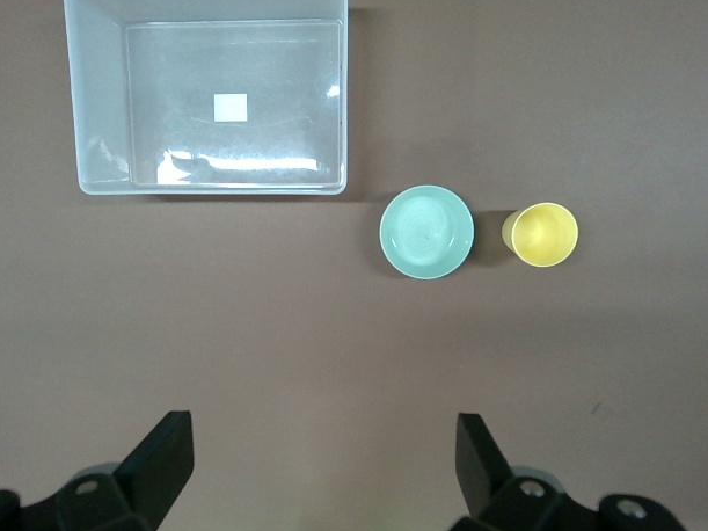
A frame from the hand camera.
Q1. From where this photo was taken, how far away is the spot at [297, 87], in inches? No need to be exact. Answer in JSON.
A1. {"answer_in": 24}

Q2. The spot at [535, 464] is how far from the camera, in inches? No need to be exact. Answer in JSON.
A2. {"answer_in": 26}

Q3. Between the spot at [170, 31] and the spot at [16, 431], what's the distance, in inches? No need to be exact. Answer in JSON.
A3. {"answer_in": 25}

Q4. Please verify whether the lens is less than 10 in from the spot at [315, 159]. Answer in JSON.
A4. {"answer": false}

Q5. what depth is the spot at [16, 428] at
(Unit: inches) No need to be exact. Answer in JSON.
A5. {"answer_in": 27}

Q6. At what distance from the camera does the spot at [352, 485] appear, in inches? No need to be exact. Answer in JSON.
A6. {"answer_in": 26}

